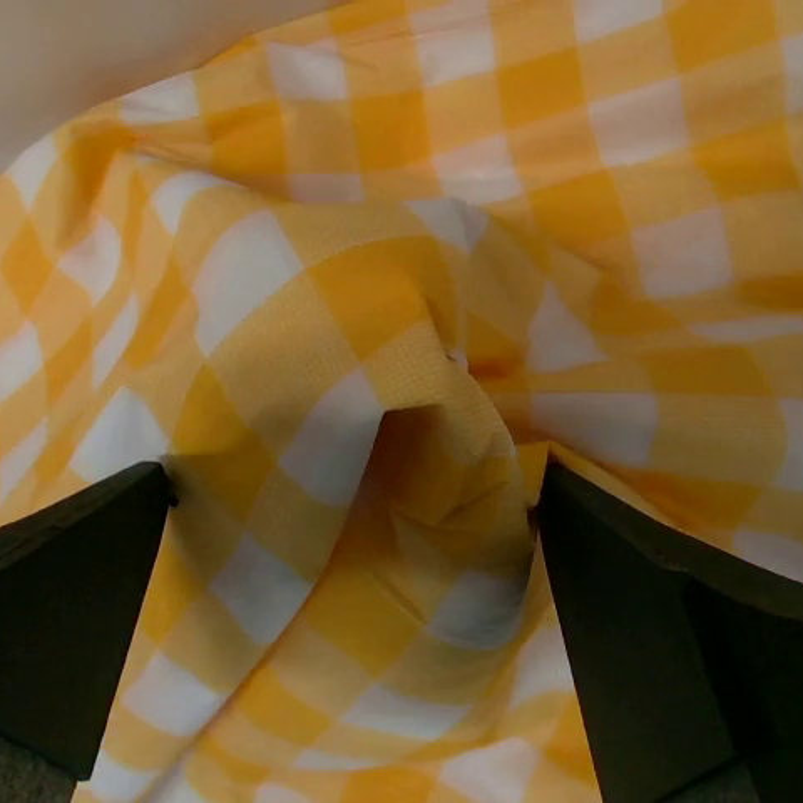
How far the fingers are from the checked cloth at pixel (328, 335)?
A: 2.3 centimeters
B: 8.4 centimeters
C: 3.5 centimeters
D: 5.5 centimeters
C

